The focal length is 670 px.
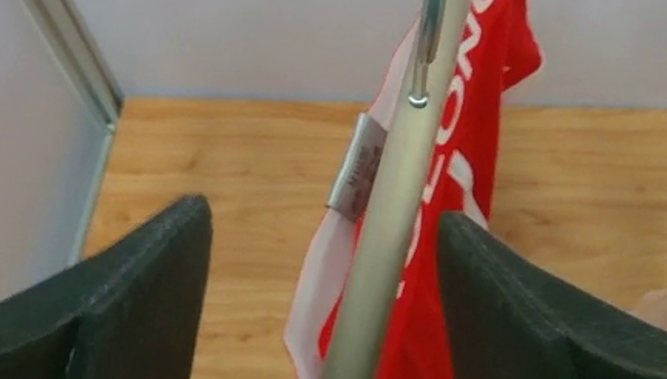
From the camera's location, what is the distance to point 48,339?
2.91 inches

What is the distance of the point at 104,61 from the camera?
70.4 cm

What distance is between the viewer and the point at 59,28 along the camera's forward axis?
626 mm

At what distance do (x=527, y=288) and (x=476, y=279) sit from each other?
0.53 inches

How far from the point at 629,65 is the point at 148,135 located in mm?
506

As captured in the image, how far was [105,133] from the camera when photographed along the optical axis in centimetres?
74.0

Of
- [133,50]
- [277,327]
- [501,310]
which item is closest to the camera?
[501,310]

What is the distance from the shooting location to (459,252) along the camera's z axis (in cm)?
12.4

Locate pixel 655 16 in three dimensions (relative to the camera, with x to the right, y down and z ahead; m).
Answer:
(0.289, -0.156, 0.594)

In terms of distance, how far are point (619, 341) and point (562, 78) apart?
64.6cm

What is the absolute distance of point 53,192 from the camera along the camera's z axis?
0.659m

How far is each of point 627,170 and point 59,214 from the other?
0.578 metres

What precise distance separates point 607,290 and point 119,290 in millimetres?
603

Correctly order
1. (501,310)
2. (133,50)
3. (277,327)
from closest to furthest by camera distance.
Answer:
1. (501,310)
2. (277,327)
3. (133,50)

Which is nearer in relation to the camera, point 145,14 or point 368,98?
point 145,14

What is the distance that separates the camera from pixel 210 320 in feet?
2.061

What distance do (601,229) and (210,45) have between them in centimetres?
42.6

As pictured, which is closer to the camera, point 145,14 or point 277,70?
point 145,14

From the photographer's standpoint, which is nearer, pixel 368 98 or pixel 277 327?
pixel 277 327

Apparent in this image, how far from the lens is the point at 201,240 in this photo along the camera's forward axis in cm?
14.9

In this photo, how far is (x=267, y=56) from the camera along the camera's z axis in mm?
682

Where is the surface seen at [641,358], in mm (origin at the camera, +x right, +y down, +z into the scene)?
(32, 17, 71)

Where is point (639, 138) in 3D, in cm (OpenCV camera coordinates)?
(31.8, -5.4, 69.6)
